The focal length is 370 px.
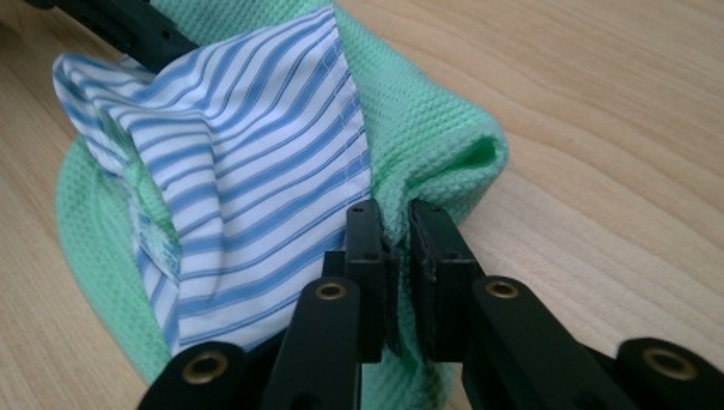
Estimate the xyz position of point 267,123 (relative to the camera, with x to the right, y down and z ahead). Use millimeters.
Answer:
(-32, -28, 127)

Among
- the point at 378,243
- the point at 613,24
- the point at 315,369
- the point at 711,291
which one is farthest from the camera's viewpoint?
the point at 613,24

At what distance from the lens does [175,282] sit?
0.10m

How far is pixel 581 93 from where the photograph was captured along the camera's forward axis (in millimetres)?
149

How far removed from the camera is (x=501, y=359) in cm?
5.6

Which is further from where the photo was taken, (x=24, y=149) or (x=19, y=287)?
(x=24, y=149)

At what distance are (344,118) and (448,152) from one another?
3.5cm

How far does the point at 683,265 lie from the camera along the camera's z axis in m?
0.12

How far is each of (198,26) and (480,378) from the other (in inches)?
6.05

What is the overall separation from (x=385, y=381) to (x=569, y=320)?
67 mm

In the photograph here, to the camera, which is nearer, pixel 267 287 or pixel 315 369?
pixel 315 369

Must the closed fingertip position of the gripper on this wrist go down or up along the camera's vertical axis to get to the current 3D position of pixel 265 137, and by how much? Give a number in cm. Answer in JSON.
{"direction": "up", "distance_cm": 2.9}

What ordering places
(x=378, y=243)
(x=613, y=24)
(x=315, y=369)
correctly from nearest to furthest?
1. (x=315, y=369)
2. (x=378, y=243)
3. (x=613, y=24)

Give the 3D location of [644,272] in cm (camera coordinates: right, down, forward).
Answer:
(9.2, 2.2, 12.0)

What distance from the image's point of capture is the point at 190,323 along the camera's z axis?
0.09 m

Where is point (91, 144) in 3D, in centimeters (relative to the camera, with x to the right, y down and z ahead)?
(-8.4, -1.9, 11.4)

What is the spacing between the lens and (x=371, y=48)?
0.14 metres

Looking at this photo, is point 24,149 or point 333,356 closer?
point 333,356

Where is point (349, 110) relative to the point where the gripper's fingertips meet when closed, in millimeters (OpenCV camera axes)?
(-13, -36, 2)

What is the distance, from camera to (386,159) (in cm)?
10.3

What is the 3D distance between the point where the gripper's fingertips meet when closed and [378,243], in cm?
3.3

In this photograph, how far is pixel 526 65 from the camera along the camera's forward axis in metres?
0.16

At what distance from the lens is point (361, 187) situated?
0.10 metres

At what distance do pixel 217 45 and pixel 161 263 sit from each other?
0.260 ft

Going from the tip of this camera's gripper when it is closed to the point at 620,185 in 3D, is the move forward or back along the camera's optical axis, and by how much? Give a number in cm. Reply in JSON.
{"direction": "forward", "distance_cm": 1.9}

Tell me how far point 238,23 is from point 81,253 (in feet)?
0.35
